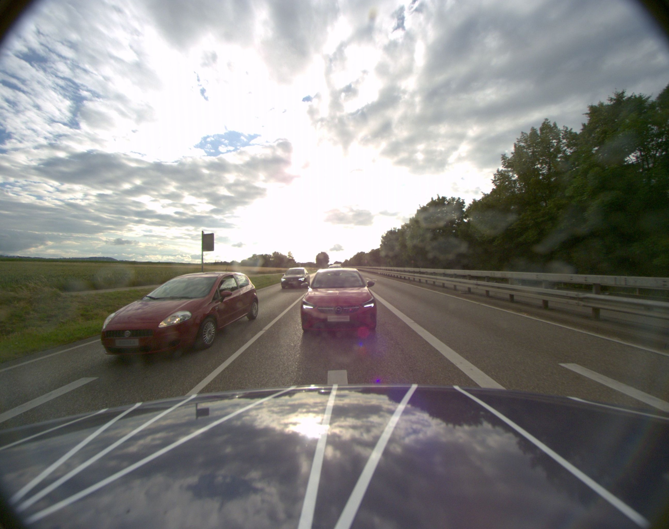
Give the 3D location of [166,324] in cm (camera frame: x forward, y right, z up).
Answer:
(397, -287, -97)

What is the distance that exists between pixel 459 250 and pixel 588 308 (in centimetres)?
3475

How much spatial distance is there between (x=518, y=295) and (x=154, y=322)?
950cm

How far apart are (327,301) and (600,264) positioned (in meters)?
21.6

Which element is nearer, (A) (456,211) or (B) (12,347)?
(B) (12,347)

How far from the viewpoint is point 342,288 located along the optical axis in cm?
672

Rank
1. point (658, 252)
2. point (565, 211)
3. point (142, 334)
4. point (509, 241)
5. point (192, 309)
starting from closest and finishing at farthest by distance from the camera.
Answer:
point (142, 334)
point (192, 309)
point (658, 252)
point (565, 211)
point (509, 241)

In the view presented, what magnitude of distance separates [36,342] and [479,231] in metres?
31.5

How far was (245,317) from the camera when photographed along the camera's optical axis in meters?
6.44

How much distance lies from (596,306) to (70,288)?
21.2 metres

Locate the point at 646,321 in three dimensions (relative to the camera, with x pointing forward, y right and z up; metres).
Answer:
(4.30, 5.69, -0.99)

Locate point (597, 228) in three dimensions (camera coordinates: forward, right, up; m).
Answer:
(14.55, 16.20, 2.36)

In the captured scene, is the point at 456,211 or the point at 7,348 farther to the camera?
the point at 456,211

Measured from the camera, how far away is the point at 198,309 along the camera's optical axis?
179 inches

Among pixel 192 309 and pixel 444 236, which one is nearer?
pixel 192 309

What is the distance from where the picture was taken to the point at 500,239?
22.5 metres

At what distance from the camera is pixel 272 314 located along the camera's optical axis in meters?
8.29

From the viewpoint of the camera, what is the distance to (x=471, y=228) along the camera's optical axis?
26914mm

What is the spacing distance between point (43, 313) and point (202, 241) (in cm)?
656

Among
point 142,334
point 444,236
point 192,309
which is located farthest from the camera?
point 444,236

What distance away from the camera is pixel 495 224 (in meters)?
22.7

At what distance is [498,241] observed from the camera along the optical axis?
22888mm

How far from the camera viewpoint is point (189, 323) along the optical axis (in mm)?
4174
